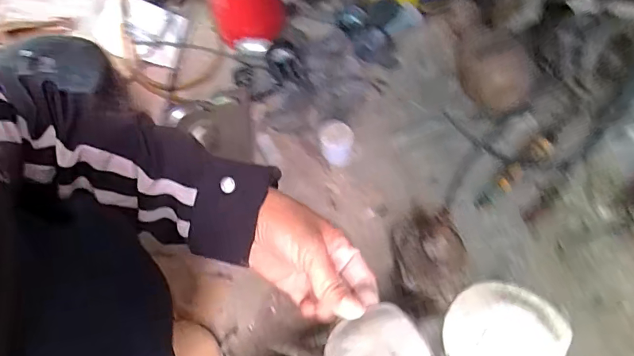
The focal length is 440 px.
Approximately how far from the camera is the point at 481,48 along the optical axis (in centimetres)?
69.3

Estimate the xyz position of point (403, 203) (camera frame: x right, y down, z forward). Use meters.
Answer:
(0.132, 0.038, 0.678)

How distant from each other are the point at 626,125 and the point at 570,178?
0.327 feet

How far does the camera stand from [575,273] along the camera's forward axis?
58.0 cm

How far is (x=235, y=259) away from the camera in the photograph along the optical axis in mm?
341

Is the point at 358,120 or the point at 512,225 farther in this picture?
the point at 358,120

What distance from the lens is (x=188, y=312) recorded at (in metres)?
0.573

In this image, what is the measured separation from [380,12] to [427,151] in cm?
28.7

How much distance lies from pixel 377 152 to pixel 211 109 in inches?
11.08

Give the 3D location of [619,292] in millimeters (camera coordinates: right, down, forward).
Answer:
(390, 147, 572)

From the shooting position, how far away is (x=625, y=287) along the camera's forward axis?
1.877 ft

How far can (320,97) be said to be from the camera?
0.733 m

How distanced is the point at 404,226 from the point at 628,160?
33.2 cm

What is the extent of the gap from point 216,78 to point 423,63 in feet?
1.194

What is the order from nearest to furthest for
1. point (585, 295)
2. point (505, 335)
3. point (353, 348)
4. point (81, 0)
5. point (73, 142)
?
point (505, 335) < point (353, 348) < point (73, 142) < point (585, 295) < point (81, 0)

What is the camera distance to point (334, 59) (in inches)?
30.20

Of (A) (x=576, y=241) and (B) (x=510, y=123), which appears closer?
(A) (x=576, y=241)

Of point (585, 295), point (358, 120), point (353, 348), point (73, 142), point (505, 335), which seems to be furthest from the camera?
point (358, 120)

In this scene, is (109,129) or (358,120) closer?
(109,129)

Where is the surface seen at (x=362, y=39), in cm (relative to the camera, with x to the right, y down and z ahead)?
(8.1, -24.7, 79.1)

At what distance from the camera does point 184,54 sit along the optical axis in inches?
31.14

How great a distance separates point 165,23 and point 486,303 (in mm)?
724

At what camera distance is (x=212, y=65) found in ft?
2.577
